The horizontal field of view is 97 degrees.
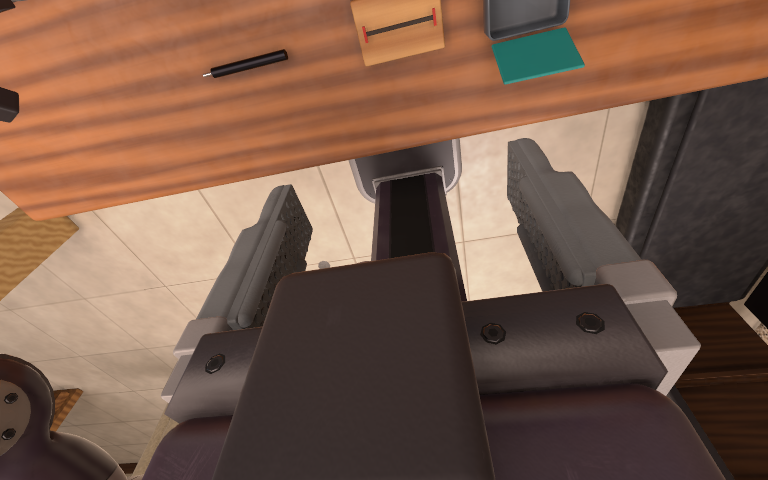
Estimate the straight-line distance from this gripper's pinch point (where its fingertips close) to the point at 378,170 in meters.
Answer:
1.112

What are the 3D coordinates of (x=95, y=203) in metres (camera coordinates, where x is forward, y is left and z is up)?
(0.758, 0.645, 0.082)

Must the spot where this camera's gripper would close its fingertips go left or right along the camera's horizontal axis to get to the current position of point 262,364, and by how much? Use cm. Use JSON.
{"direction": "left", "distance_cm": 2.4}

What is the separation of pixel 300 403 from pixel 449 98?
624 mm

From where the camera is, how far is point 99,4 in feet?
1.681

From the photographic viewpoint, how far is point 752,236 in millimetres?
1455

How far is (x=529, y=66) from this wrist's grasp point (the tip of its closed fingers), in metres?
0.420

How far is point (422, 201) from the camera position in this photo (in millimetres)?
1104

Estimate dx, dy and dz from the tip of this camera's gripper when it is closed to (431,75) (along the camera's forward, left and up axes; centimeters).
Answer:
(41.2, -7.2, 25.2)

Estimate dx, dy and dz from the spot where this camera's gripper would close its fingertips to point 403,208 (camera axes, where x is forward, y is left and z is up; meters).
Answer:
(0.942, -0.056, 0.079)

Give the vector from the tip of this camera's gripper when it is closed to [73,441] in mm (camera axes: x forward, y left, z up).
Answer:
(102, 244, -177)

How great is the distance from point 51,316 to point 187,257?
1.298 metres

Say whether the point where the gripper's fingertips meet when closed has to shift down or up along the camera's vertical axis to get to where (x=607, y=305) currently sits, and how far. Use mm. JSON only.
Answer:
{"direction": "down", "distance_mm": 36}

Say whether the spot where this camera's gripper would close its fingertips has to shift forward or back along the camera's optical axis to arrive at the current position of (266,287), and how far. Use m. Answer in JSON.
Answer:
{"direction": "back", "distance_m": 0.039}

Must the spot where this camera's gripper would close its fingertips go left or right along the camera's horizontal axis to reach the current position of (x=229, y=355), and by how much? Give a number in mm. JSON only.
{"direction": "left", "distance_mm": 43}

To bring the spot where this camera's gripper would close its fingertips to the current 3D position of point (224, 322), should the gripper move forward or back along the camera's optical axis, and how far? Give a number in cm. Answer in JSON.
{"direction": "back", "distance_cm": 5.8}

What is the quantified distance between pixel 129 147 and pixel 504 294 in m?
1.930

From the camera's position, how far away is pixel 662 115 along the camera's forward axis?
1.179m

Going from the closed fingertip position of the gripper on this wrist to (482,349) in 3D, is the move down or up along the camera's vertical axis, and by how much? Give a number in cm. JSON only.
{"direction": "down", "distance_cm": 4.4}

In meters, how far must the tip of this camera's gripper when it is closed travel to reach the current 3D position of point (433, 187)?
1.019
